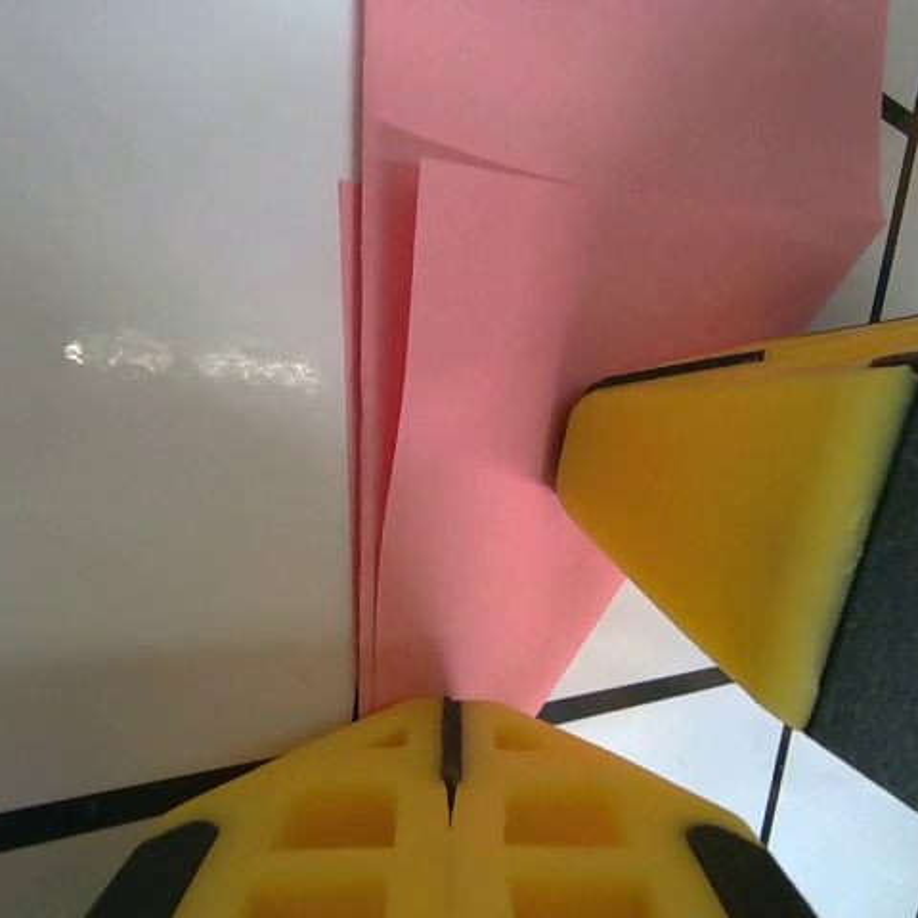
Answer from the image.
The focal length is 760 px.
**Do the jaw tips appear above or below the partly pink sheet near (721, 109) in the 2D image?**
below

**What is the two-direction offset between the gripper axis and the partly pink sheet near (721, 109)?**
right: 38 millimetres, then up: 70 millimetres

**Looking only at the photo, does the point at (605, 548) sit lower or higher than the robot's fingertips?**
higher

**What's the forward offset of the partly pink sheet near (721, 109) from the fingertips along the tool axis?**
~47 millimetres

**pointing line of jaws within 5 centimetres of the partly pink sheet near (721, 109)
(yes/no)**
no

